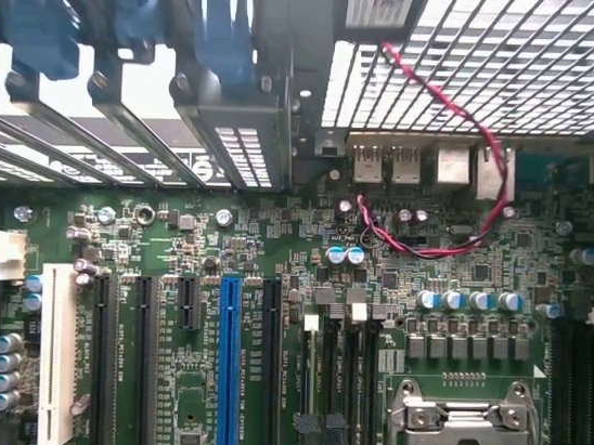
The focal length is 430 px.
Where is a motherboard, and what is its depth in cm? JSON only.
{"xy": [199, 325], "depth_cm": 21.1}
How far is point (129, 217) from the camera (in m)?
0.21
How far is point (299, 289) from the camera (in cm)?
21.4
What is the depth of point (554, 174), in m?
0.22
